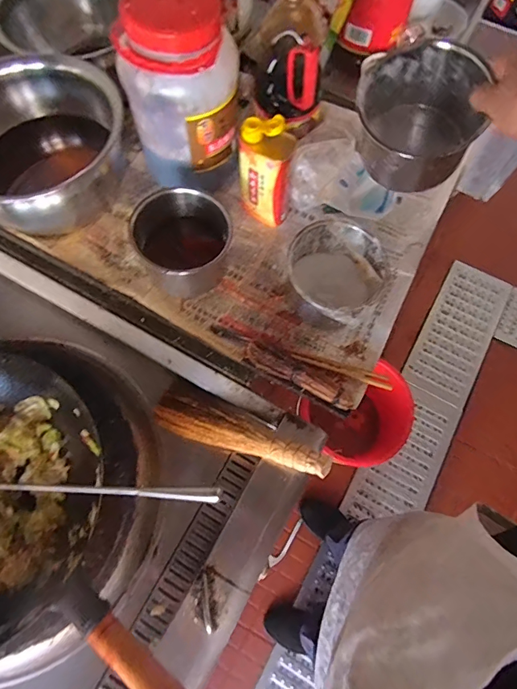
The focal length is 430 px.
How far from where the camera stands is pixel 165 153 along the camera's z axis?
69.7 centimetres

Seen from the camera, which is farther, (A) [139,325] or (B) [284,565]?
(B) [284,565]

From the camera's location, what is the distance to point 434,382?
1.580 meters

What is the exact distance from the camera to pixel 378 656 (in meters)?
0.302

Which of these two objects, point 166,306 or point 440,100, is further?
point 166,306

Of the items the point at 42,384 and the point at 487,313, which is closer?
the point at 42,384

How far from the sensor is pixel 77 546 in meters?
0.594

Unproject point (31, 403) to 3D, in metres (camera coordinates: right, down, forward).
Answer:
(-0.369, 0.096, 0.693)

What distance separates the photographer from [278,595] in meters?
1.339

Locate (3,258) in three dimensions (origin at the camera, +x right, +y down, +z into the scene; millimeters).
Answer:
(-491, -165, 819)

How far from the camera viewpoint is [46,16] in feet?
2.703

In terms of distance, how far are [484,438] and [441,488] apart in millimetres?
231

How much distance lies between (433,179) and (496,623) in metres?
0.492

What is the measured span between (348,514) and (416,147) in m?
1.167

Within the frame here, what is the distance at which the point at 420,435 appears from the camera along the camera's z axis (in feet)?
4.994

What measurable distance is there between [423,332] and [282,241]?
1054 mm

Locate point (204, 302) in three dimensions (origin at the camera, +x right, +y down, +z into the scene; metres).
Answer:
(-0.092, -0.071, 0.719)

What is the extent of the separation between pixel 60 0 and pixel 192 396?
2.650 feet

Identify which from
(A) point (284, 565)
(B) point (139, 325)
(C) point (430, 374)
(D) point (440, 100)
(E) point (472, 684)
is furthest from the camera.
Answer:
(C) point (430, 374)

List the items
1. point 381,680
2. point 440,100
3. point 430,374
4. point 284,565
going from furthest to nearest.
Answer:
1. point 430,374
2. point 284,565
3. point 440,100
4. point 381,680

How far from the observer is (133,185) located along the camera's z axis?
31.56 inches

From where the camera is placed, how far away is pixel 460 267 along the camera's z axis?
1.743 metres

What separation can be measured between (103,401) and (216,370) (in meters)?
0.189
